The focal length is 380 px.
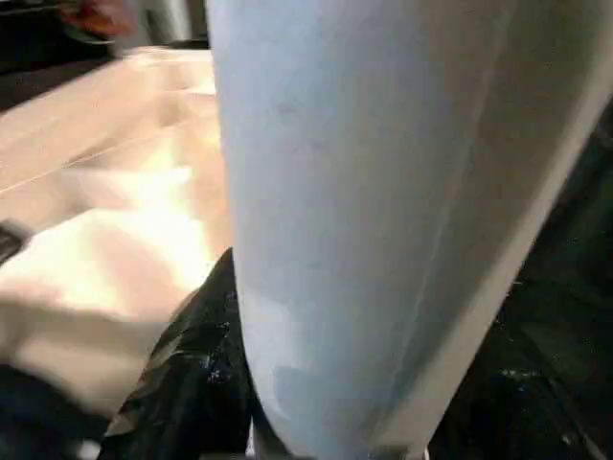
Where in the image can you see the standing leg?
(365, 193)

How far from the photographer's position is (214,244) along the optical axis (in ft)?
0.586

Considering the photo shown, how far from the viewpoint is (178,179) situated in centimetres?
22.6
